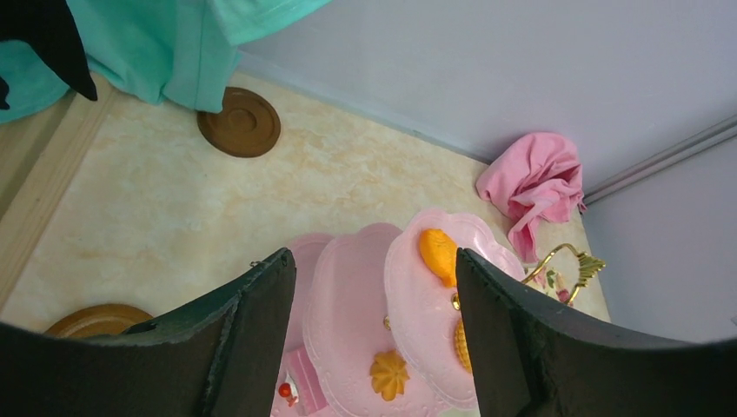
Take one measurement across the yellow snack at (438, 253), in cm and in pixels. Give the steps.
Physical size ≈ 3.7 cm
Endpoints: (438, 229), (438, 276)
Size in pixels = 276 - 229 = 47 px
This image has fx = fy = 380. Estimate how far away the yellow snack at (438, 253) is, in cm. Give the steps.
Distance = focal length × physical size / size in pixels = 380 × 3.7 / 47 = 29.9 cm
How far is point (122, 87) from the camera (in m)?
0.424
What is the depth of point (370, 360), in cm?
35.0
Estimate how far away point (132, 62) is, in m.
0.417
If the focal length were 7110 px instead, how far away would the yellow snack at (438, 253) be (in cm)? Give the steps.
Distance = focal length × physical size / size in pixels = 7110 × 3.7 / 47 = 559.7 cm
